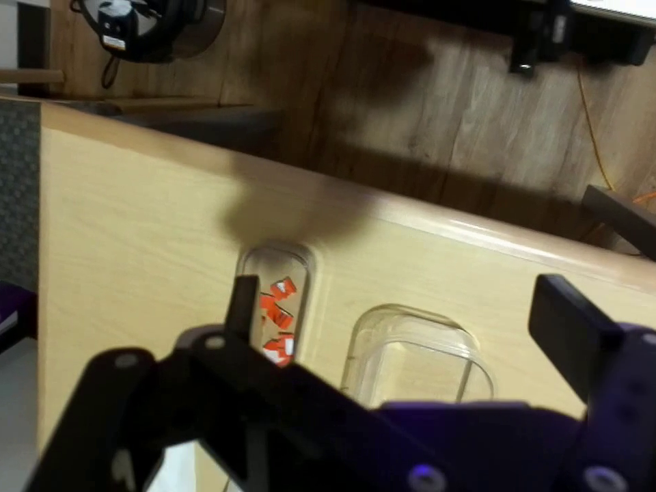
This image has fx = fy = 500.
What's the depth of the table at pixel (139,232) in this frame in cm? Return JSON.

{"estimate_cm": 60.0}

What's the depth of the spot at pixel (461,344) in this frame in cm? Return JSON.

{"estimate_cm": 54.0}

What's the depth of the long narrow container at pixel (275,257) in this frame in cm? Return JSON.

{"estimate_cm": 56.9}

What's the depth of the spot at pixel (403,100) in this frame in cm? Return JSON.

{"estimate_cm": 122.7}

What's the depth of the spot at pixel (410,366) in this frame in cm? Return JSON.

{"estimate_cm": 56.8}

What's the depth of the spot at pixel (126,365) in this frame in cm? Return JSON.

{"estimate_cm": 10.4}

